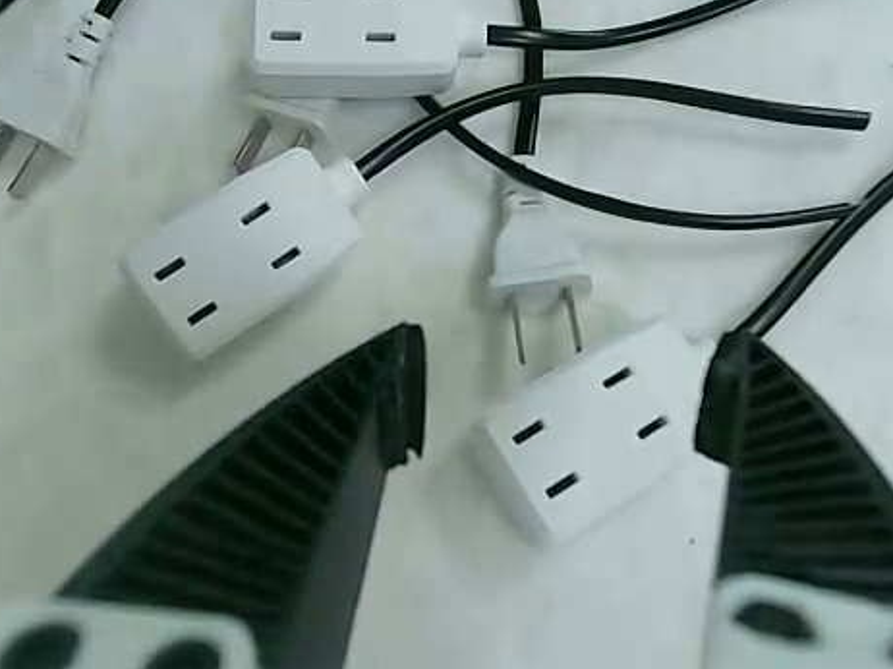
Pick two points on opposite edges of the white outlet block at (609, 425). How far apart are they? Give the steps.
Actual span ≈ 2.9 cm
Endpoints: (571, 362), (648, 489)
Apparent span = √((648 - 571)² + (489 - 362)²) = 149 px
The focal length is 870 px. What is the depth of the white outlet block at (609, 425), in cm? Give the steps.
Depth = focal length · actual span / apparent span = 870 · 2.9 / 149 = 16.9 cm
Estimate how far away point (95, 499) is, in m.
0.199
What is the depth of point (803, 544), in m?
0.086
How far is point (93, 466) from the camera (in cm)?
20.2
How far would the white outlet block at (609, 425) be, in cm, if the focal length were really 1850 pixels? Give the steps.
Depth = focal length · actual span / apparent span = 1850 · 2.9 / 149 = 36.0 cm
